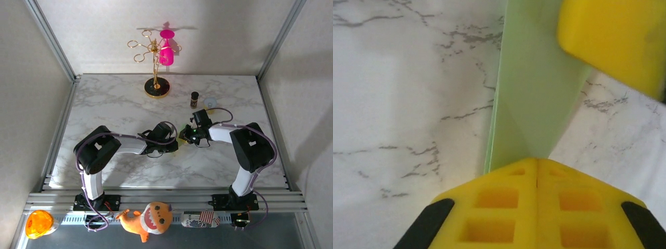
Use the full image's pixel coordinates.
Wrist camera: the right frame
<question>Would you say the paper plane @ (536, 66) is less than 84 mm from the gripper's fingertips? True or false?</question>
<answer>True.</answer>
